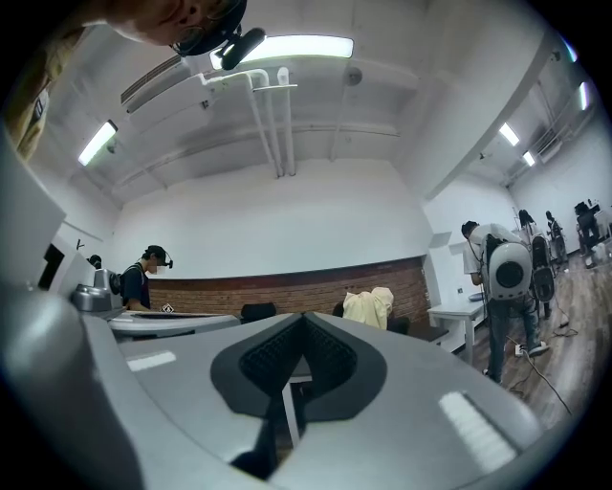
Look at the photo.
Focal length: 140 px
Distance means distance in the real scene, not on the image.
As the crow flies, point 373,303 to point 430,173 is 1.94 metres.
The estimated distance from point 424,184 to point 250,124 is 2.51 metres.
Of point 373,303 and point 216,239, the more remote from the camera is point 216,239.
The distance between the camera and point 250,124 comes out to 1.57 metres.
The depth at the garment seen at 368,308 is 0.57 metres.
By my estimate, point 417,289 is 1.57 metres from the camera.
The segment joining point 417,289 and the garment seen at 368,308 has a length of 1.60 metres.
